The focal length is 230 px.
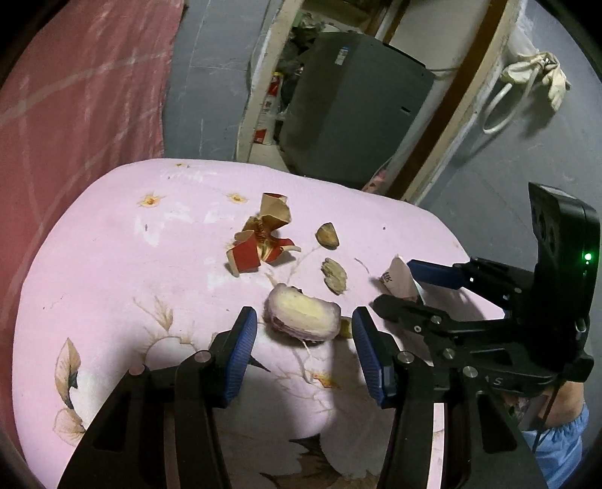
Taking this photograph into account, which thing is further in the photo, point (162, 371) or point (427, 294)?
point (427, 294)

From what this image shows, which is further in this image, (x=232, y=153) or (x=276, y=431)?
(x=232, y=153)

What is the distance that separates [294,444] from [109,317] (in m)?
0.104

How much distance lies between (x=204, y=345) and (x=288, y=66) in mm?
1603

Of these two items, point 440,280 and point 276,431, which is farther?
point 440,280

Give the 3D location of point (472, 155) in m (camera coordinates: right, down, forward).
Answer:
(0.701, -0.405, 0.697)

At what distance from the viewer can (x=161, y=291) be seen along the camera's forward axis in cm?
10.3

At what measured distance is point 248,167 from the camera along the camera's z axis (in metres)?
0.213

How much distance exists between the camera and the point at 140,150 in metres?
0.298

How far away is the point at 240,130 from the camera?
0.530 metres

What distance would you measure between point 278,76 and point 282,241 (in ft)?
4.832

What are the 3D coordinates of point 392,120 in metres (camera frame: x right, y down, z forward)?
(0.453, -0.668, 0.957)

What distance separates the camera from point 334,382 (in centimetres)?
10.4

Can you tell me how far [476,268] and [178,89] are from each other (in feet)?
2.075

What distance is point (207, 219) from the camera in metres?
0.146

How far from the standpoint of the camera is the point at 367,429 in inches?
3.38

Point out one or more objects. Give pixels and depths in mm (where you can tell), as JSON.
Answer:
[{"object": "carton", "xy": [395, 280], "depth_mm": 163}, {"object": "white rag", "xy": [556, 85]}, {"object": "grey appliance", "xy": [354, 105], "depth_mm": 859}, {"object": "pink flowered tabletop", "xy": [113, 263], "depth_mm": 98}]

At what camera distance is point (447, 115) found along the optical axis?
0.653 m
